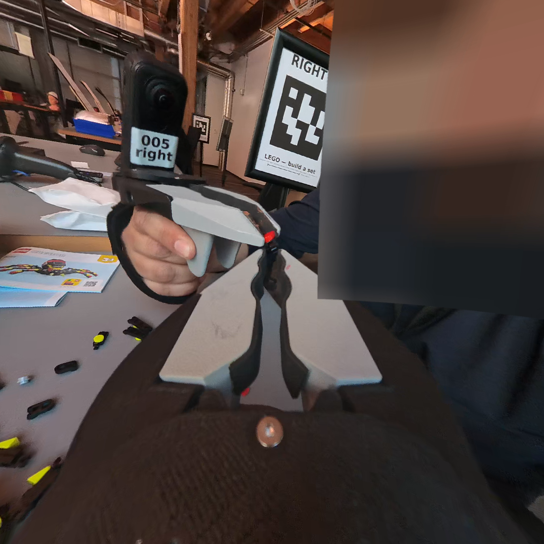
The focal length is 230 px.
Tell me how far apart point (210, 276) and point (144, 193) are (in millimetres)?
241

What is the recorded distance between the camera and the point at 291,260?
0.117 meters

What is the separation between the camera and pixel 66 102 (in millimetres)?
3832

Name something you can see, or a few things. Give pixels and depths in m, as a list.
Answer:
- pale blue instruction booklet [55,269]: 0.311 m
- grey table [88,338]: 0.232 m

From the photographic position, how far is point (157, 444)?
0.048 meters

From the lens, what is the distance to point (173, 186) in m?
0.174

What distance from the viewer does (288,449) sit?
0.047 meters

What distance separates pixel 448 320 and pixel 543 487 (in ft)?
0.865

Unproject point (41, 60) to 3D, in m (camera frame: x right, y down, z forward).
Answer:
(-4.418, -4.048, 4.374)

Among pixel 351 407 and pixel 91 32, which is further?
pixel 91 32

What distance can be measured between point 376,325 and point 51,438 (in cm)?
22.4

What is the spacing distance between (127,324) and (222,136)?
8.135ft

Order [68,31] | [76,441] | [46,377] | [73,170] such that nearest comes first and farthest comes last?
1. [76,441]
2. [46,377]
3. [73,170]
4. [68,31]

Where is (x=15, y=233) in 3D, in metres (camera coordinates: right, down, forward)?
(-0.369, -0.055, 0.329)

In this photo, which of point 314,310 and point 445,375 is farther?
point 445,375

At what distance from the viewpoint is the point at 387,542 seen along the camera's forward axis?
3.7 centimetres

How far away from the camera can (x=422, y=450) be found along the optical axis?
0.049 m

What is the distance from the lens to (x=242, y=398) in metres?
0.209
